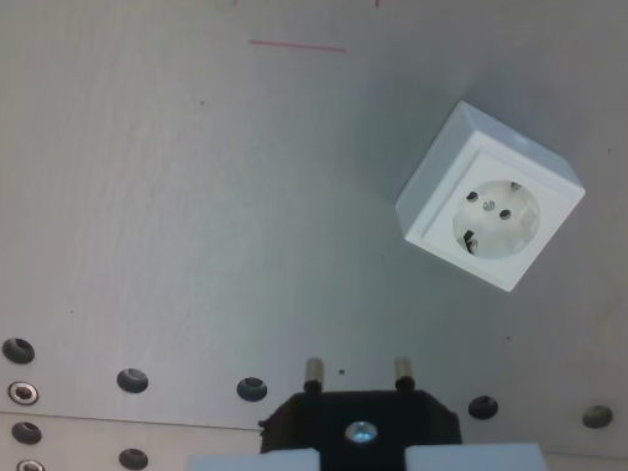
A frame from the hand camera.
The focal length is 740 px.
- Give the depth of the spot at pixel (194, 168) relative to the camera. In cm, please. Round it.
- It's 39 centimetres away.
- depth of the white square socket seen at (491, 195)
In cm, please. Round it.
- About 35 centimetres.
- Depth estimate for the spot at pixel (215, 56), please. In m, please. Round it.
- 0.37 metres from the camera.
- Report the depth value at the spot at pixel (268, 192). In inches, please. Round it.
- It's roughly 16 inches from the lens.
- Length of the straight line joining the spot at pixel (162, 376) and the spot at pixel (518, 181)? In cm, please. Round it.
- My estimate is 24 centimetres.
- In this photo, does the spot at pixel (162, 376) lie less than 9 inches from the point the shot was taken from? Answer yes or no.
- no
